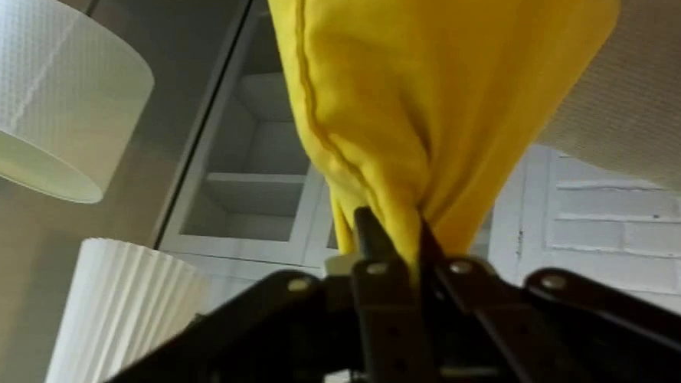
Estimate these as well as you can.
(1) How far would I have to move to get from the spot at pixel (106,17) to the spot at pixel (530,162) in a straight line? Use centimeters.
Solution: 110.8 centimeters
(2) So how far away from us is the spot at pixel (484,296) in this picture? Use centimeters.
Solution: 12.0 centimeters
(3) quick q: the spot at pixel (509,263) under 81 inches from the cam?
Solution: yes
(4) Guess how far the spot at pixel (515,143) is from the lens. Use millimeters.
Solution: 168 millimeters
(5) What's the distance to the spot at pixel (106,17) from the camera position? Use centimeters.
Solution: 140.1 centimeters
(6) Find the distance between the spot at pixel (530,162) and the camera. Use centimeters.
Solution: 131.7 centimeters
